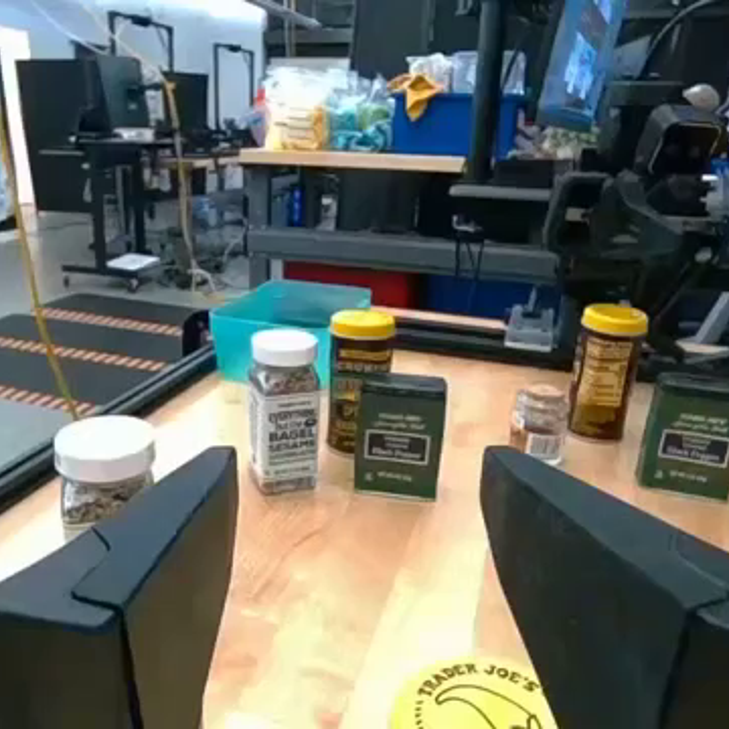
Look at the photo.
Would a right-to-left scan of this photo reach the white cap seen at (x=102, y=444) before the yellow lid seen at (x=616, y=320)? no
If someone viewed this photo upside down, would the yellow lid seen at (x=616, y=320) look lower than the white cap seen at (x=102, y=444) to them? yes
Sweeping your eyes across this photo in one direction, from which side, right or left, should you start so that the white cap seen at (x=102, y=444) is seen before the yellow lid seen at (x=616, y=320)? left
